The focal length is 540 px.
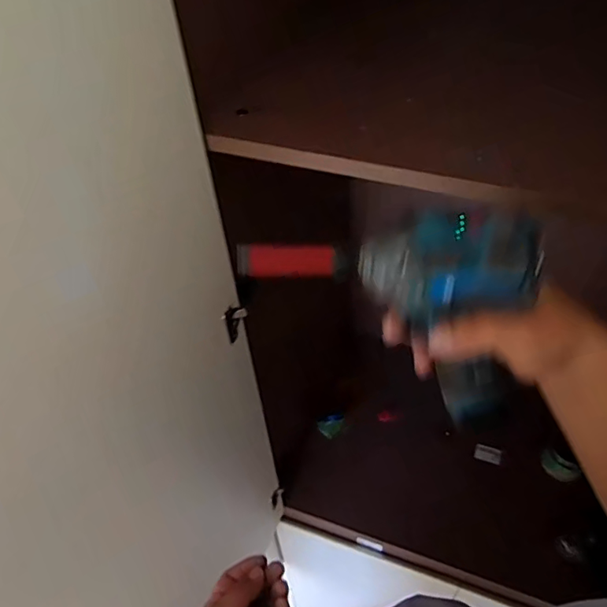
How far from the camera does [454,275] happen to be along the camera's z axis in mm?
324

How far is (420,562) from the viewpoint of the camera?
1239 mm

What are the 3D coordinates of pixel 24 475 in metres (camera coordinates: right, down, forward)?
(-0.265, 0.164, 0.517)

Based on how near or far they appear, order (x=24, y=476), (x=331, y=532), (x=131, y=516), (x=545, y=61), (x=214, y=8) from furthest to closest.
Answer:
(x=331, y=532) → (x=545, y=61) → (x=214, y=8) → (x=131, y=516) → (x=24, y=476)

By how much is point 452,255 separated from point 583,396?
0.586 feet

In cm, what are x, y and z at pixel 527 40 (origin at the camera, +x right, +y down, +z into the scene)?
(35.4, -41.6, 84.4)

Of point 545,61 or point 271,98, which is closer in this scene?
point 271,98

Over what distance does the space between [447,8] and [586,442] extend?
2.482 feet

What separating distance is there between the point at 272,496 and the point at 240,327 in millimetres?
582

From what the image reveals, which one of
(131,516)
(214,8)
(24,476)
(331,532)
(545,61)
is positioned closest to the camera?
(24,476)

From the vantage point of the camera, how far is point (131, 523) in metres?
0.639

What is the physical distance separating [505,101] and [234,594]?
2.792 ft

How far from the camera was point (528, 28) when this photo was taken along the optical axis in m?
0.833

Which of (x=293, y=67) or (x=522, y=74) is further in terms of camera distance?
(x=522, y=74)

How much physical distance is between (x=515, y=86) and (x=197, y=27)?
52.7cm

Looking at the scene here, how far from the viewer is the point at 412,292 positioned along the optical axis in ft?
1.111

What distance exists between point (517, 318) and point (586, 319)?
0.231ft

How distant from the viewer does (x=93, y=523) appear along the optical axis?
58.8 centimetres

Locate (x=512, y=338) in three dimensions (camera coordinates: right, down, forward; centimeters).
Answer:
(14.1, 2.4, 36.0)

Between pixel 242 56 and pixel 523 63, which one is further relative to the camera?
pixel 523 63

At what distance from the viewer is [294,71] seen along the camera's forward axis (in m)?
0.744

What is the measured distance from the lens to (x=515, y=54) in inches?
34.20

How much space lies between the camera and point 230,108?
2.472 feet
